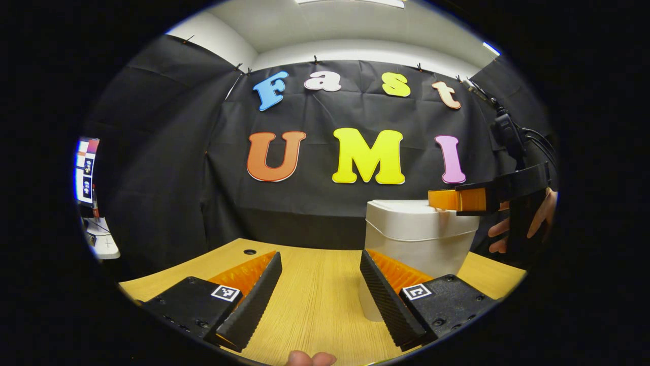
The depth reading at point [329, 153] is 72cm.
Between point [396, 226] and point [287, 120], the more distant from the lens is point [287, 120].
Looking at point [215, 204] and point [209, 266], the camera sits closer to point [209, 266].
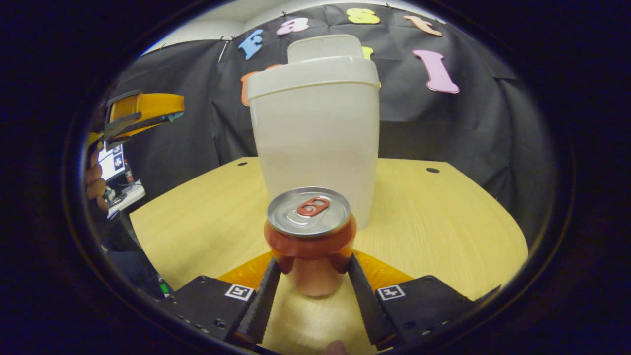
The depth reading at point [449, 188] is 34cm.
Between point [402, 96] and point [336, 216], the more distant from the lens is point [402, 96].
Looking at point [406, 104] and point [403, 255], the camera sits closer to point [403, 255].
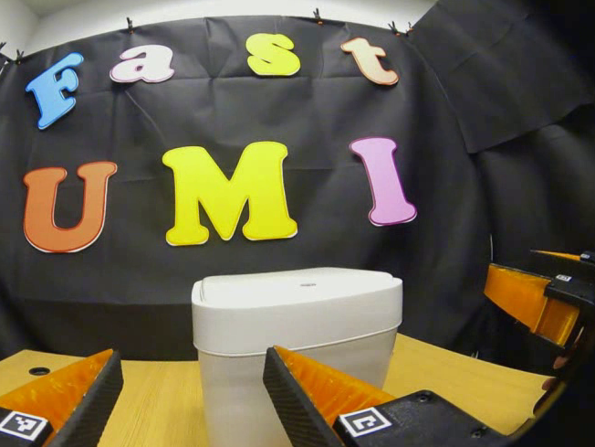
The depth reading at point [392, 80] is 90cm.
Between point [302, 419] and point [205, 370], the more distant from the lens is point [205, 370].
